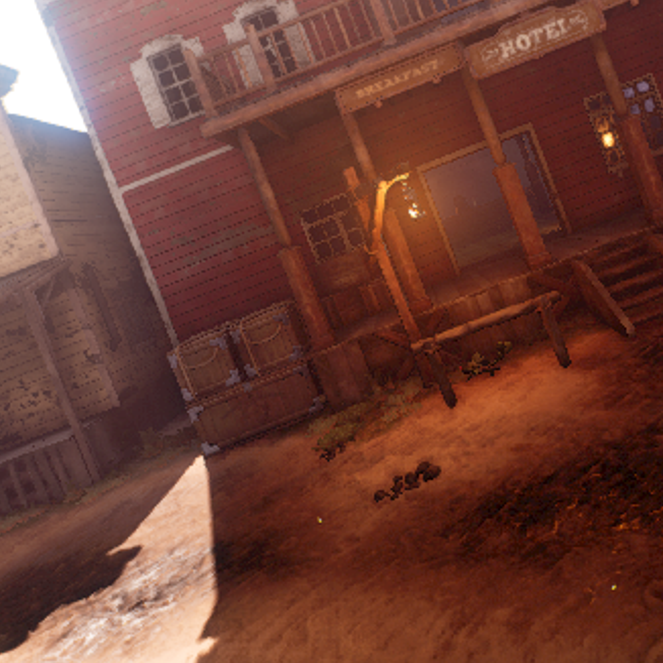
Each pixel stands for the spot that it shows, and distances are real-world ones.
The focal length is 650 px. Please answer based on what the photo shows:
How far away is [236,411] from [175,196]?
4855 millimetres

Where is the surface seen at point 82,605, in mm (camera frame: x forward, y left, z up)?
(7146, 2436, -2662)

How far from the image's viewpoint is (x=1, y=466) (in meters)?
12.6

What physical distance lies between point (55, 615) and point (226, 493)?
2253 millimetres

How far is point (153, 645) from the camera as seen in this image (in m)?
5.61

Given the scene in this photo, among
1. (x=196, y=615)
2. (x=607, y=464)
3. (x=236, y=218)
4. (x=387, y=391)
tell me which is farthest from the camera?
(x=236, y=218)

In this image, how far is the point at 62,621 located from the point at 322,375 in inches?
188

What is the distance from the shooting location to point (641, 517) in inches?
172

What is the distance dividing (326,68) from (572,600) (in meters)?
10.9

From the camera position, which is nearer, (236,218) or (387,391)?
(387,391)

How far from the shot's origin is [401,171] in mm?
7745

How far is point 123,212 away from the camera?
13.3 m

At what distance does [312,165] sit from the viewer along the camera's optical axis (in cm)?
1269

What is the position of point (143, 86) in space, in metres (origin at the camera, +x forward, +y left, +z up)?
(12.77, 3.69, 4.91)

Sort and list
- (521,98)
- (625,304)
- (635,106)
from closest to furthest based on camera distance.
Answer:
(625,304), (521,98), (635,106)

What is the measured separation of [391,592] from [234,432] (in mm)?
6392

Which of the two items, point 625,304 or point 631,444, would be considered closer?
point 631,444

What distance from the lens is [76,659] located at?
5.99m

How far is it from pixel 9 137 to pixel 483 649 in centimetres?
1310

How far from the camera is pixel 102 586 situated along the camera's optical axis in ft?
24.3

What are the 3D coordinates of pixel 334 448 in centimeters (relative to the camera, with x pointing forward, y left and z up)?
(855, -8, -143)

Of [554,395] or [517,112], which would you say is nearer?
[554,395]

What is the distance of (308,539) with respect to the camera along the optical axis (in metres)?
6.30
